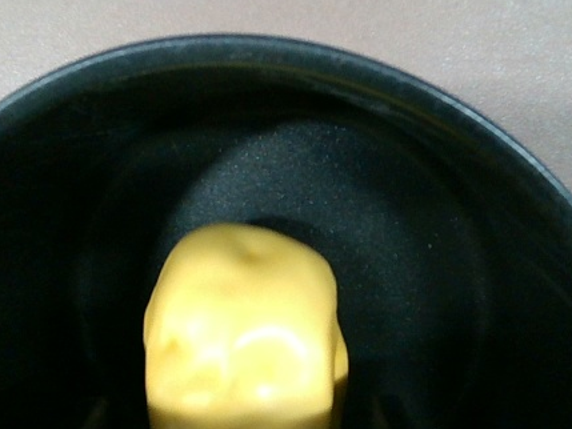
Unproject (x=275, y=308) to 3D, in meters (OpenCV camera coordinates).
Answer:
(-0.003, 0.023, 0.126)

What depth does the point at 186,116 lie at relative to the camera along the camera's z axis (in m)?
0.169

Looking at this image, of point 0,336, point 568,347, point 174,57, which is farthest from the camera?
point 0,336

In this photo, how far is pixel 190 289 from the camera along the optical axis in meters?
0.128

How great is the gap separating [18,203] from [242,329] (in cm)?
6.8

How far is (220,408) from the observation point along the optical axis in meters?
0.123

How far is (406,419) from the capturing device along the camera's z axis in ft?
0.439

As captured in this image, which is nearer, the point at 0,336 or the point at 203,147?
the point at 0,336

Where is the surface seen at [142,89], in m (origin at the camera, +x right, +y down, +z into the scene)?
(-0.029, -0.025, 0.105)

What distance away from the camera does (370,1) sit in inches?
6.60

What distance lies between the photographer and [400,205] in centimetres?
17.0

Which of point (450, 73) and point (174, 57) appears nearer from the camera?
point (174, 57)

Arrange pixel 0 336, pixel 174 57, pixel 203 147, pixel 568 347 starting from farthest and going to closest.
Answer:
pixel 203 147 → pixel 0 336 → pixel 568 347 → pixel 174 57

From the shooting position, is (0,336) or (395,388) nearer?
(0,336)

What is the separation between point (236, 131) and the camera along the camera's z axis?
0.172m

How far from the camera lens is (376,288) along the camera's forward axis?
0.175m

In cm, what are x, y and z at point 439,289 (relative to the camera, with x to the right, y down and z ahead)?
(5.1, 2.5, 17.4)

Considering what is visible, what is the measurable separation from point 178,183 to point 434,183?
8.5 centimetres

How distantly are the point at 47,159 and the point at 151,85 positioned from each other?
4.4 cm

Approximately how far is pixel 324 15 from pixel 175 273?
0.098m

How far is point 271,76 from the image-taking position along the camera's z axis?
88mm

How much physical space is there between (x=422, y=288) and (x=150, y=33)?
127 millimetres
